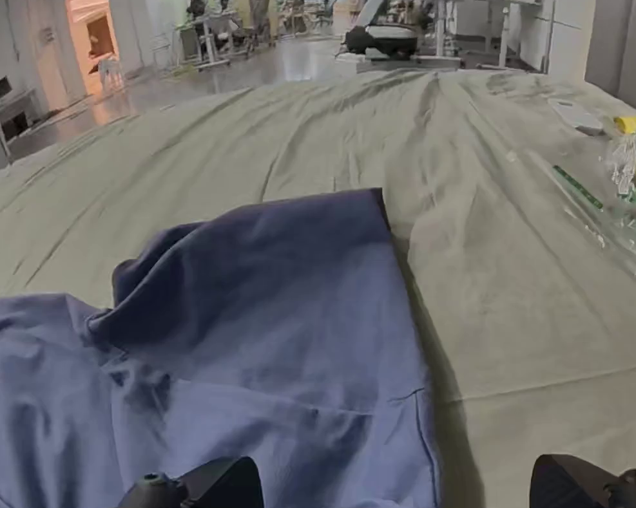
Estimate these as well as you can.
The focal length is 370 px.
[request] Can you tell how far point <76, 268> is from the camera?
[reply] 31.3 centimeters
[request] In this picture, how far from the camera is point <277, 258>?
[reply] 22.9 centimeters
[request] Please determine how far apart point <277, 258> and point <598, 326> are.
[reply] 20.4 centimeters
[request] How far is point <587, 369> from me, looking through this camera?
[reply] 15.2 centimeters
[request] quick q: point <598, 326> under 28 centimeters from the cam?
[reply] yep
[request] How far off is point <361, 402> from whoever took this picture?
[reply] 16.0 centimeters
